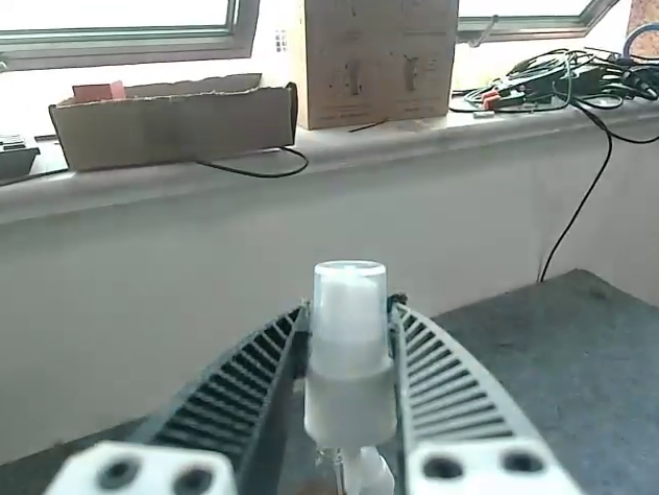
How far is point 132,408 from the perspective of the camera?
0.490 m

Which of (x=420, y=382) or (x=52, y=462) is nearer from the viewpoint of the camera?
(x=420, y=382)

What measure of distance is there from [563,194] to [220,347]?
519mm

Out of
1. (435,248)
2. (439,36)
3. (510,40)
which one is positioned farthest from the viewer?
(510,40)

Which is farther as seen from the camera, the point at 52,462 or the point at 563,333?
the point at 563,333

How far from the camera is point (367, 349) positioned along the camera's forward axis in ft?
0.418

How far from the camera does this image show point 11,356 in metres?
0.420

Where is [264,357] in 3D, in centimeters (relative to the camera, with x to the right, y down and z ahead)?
(-1.6, 2.6, 11.3)

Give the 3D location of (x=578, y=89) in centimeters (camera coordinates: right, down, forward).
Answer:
(32.1, -20.4, 61.1)

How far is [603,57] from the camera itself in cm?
68.9

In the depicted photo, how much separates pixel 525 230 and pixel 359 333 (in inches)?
23.98

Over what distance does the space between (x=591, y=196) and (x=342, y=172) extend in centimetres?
42.4

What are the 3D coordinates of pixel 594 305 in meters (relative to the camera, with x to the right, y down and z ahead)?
(0.372, 0.081, 0.663)

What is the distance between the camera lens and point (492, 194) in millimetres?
617

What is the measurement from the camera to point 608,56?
27.49 inches

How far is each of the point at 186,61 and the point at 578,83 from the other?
0.612 meters

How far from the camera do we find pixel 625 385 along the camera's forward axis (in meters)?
0.513

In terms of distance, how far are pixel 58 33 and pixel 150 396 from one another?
1.888 feet

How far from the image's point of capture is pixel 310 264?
528mm

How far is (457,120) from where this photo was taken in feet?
1.752

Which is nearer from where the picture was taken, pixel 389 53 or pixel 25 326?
pixel 25 326

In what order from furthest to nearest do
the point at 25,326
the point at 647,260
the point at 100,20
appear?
the point at 647,260 → the point at 100,20 → the point at 25,326

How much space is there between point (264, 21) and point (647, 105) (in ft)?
2.024
